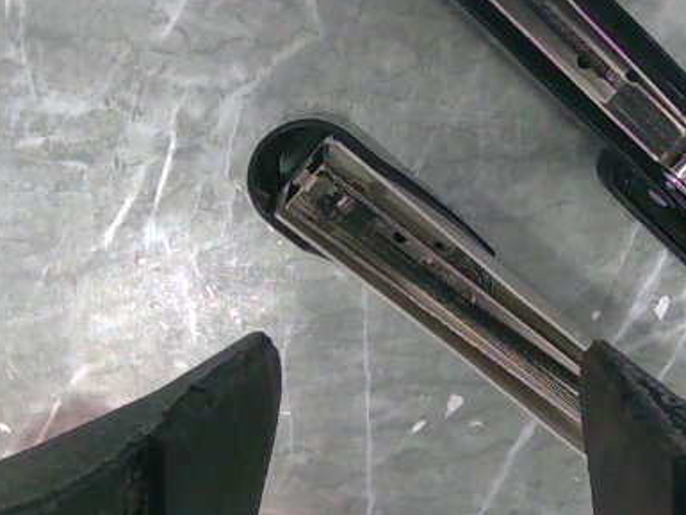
**Question:** Depth estimate for the point at (494,514), please. [centimetres]
**Answer:** Approximately 24.1 cm

**Question:** The point at (45,355) — depth? [centimetres]
**Answer:** Approximately 22.0 cm

**Question:** What's the depth to the point at (307,221)? [centimetres]
**Answer:** Approximately 18.5 cm

**Question:** Estimate how far from the lens the point at (143,245) is. [centimetres]
**Answer:** Approximately 20.8 cm

**Question:** Depth reading at the point at (114,448)? [centimetres]
**Answer:** Approximately 9.3 cm

**Question:** Judge whether the point at (480,505) lies more than 60 cm away from the camera. Write 1 for yes and 0 for no.
**Answer:** 0

